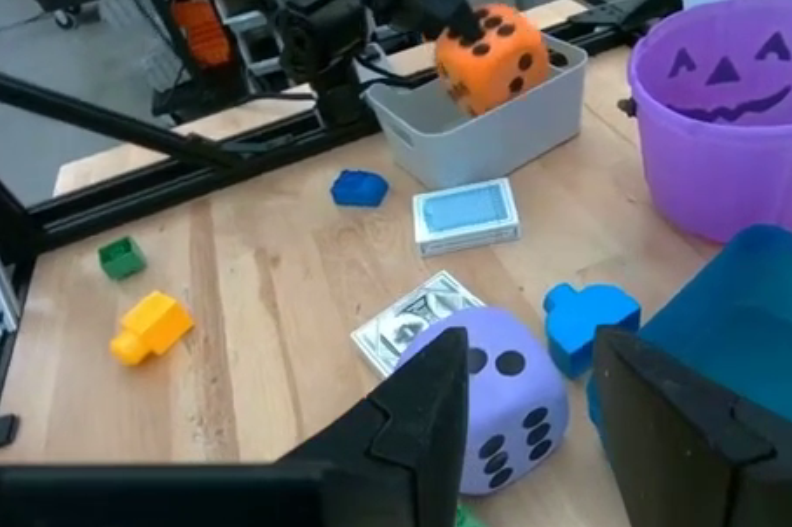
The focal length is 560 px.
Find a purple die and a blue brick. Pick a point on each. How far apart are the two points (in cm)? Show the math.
Purple die: at (515, 395), depth ≈ 29.9 cm
Blue brick: at (360, 187), depth ≈ 55.6 cm
Difference across the image ≈ 19.3 cm
Depth difference = 55.6 - 29.9 = 25.7 cm
Total distance = √(difference across the image² + depth difference²) = √(19.3² + 25.7²) = 32.1 cm
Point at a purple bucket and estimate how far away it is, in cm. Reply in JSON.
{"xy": [763, 70], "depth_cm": 48.0}
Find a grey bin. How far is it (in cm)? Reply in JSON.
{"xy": [454, 149], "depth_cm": 50.5}
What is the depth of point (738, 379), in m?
0.366
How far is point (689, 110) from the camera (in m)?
0.508
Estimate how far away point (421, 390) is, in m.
0.076
